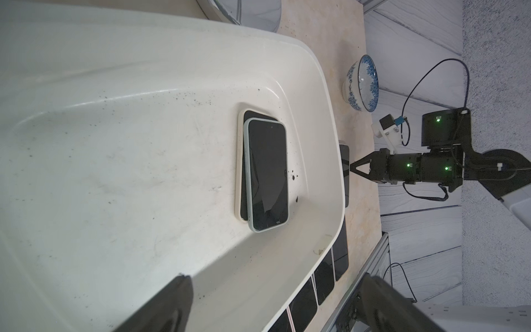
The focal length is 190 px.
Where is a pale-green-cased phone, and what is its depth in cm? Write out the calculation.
Pixel: (267, 174)
Edge pixels: (264, 119), (268, 228)
Span in the image = sqrt((268 - 264)^2 + (228 - 119)^2) = 109 px
Physical span ≈ 14.9 cm
Distance = focal length * physical span / span in the image = 190 * 14.9 / 109 = 26.0 cm
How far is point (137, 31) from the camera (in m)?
0.12
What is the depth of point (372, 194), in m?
0.63
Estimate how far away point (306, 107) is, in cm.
29.8
